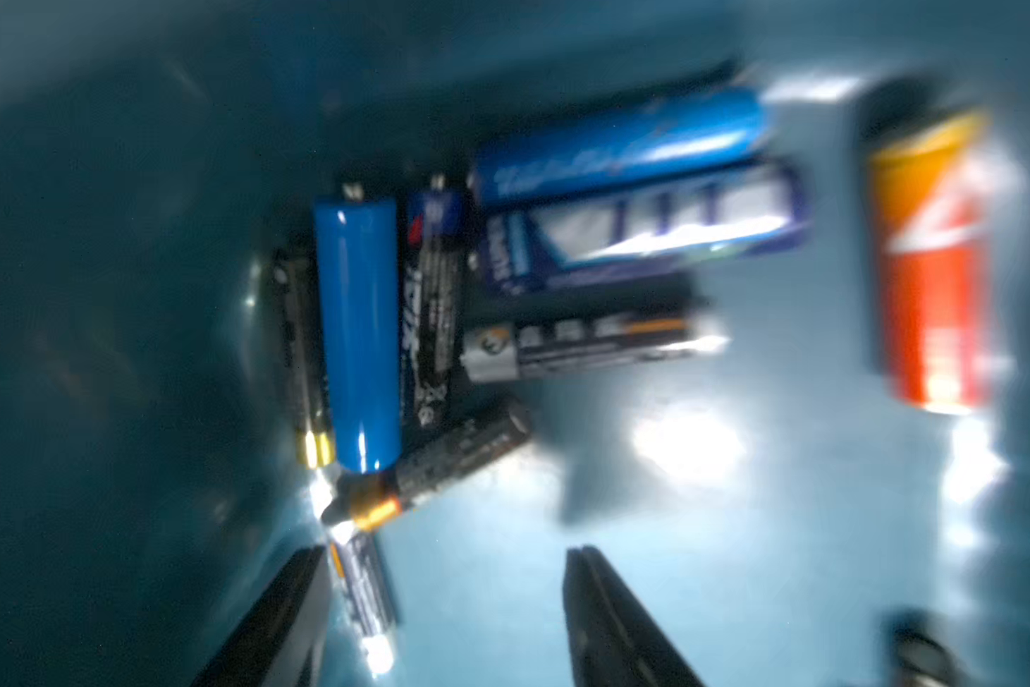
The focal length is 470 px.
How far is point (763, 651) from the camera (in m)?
0.105
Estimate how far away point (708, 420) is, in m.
0.090
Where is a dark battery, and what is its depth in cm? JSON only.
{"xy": [435, 242], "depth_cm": 7.8}
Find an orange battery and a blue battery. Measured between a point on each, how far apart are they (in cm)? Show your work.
Orange battery: at (928, 199), depth ≈ 6.8 cm
Blue battery: at (355, 228), depth ≈ 7.5 cm
Offset across the image ≈ 8.4 cm
Depth offset = 7.5 - 6.8 = 0.7 cm
Distance = √(offset across the image² + depth offset²) = √(8.4² + 0.7²) = 8.4 cm
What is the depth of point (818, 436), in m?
0.088
